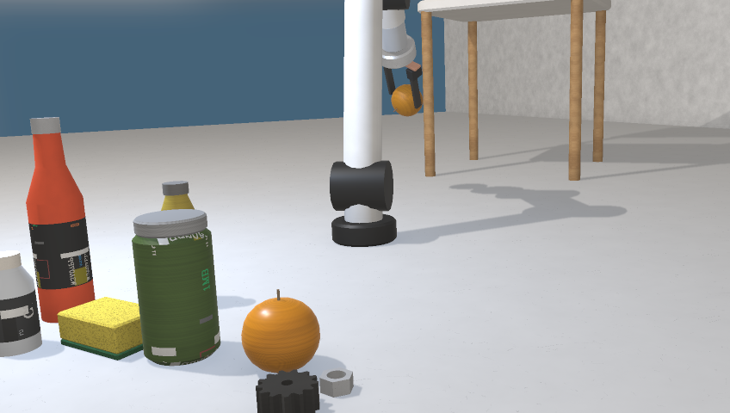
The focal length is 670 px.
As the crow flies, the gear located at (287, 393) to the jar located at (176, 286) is 6.5 in.
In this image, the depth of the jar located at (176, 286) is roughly 24.1 in.
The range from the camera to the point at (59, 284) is 29.8 in.
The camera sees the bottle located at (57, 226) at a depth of 29.4 in.
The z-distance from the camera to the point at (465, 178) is 68.9 in.
